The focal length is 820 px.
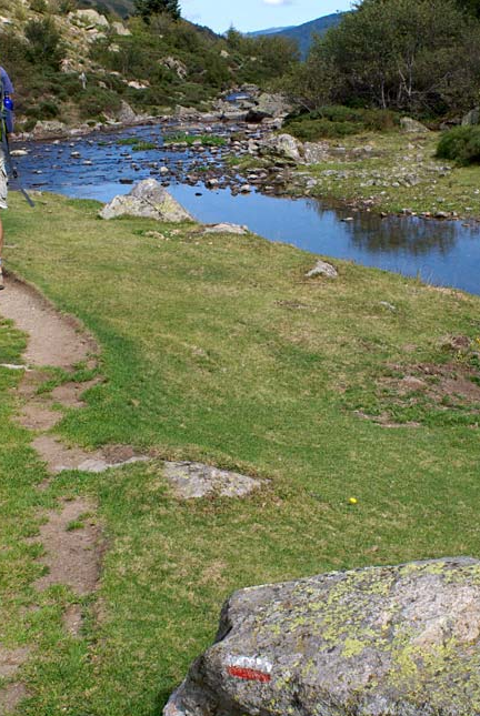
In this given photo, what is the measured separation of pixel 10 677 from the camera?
568 centimetres

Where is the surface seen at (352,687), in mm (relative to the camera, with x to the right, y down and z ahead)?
(548, 1603, 3974)

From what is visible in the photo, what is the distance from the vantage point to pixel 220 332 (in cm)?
1532

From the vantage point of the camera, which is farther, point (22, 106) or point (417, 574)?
point (22, 106)

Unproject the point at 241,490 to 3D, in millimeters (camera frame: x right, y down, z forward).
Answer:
(19, 1400, 8690)

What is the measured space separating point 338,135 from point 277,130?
6504 mm

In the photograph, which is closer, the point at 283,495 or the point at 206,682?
the point at 206,682

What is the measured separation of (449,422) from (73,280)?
8517mm

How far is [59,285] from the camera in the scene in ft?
54.2

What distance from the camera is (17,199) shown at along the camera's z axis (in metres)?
27.9

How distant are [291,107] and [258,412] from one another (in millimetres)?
69921

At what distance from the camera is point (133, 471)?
886 cm

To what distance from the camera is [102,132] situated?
6303 centimetres

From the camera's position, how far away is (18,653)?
5958 mm

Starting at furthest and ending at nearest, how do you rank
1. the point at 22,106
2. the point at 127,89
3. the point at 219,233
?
the point at 127,89
the point at 22,106
the point at 219,233

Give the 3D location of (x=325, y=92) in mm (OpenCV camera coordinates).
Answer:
(7231, -22570, 69334)

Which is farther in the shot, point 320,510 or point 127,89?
point 127,89

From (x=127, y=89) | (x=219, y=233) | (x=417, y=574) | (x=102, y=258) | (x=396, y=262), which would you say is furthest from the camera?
(x=127, y=89)

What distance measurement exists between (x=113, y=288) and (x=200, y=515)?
387 inches

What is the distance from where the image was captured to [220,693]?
4342mm

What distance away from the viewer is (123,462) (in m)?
9.15

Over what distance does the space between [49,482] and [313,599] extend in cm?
466

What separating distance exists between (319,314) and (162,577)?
1070 centimetres
